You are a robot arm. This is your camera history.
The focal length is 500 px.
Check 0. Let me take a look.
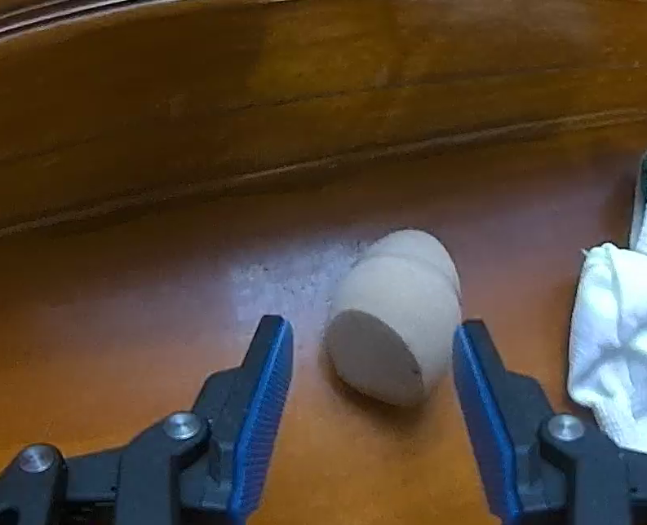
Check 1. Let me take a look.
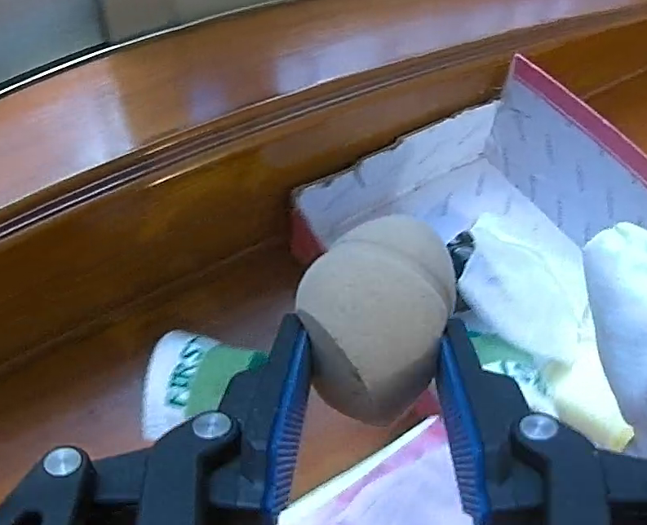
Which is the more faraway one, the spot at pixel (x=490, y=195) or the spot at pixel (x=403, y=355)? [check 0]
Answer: spot at pixel (x=490, y=195)
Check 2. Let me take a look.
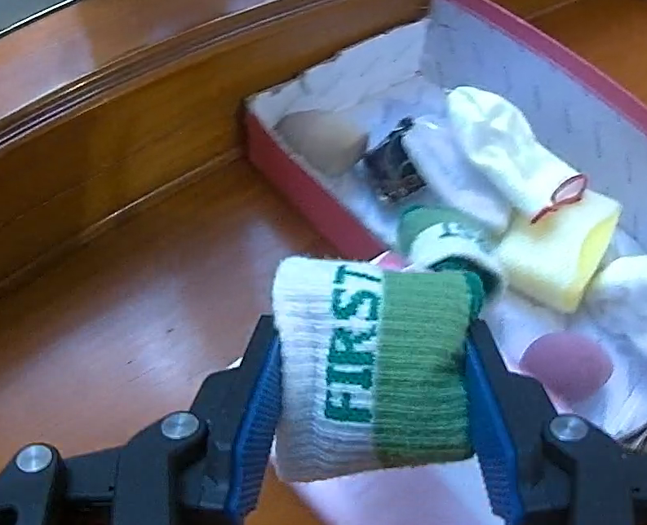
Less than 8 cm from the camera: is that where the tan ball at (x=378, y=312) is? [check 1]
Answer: no
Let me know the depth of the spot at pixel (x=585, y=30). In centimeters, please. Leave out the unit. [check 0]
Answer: 15.6
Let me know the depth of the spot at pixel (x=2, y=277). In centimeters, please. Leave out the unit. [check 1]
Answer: 19.5
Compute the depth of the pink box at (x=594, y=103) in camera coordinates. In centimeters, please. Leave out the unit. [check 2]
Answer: 26.3
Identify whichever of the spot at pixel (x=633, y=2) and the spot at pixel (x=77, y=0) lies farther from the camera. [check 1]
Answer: spot at pixel (x=633, y=2)
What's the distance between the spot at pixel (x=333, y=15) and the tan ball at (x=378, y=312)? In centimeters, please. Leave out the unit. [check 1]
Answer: 22.9
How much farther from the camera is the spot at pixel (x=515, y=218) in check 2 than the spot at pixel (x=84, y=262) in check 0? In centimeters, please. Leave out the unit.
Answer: 10.2
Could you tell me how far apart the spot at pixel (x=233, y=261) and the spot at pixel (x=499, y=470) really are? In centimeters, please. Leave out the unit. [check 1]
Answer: 22.6
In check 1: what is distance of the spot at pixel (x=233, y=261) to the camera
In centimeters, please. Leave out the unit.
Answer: 28.3
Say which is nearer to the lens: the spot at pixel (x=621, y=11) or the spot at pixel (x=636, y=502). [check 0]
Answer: spot at pixel (x=636, y=502)
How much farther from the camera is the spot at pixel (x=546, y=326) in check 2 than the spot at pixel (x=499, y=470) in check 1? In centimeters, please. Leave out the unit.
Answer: 18.3
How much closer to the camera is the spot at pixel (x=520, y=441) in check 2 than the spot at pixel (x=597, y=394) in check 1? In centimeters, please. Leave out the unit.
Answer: 15.7
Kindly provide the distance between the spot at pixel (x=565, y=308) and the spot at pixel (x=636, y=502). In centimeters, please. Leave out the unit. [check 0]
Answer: 12.7
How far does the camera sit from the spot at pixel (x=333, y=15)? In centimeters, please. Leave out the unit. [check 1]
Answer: 27.4
